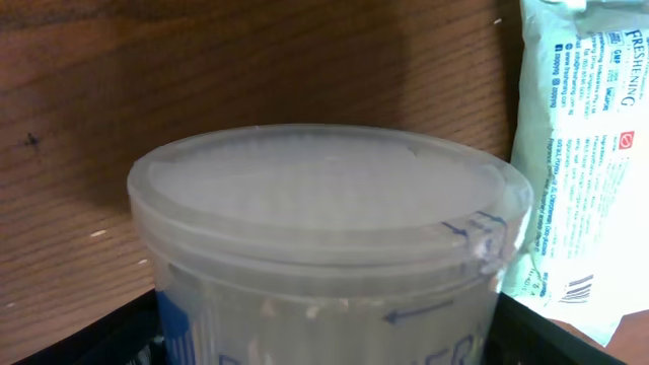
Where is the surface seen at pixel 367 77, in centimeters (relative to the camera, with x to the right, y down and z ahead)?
(1.3, -3.4, 10.7)

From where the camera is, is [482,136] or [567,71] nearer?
[567,71]

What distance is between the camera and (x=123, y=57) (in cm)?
9.8

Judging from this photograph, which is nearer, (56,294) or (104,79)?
(104,79)

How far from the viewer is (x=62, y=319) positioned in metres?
0.123

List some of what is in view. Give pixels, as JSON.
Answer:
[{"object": "tub", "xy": [325, 203]}]

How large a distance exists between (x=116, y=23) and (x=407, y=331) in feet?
0.367

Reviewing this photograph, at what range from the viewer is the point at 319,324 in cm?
6.1

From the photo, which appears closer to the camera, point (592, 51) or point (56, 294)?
point (592, 51)

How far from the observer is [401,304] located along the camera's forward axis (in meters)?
0.064

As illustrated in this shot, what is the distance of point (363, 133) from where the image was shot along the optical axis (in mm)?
112

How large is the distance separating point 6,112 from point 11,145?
1.0 centimetres

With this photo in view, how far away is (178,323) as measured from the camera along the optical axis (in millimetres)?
69

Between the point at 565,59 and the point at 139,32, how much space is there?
0.119 m

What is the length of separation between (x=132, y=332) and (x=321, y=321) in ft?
0.140

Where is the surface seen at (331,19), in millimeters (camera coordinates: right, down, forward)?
(1, -50, 101)

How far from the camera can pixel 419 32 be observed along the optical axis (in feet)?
0.342

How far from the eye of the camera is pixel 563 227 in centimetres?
10.0
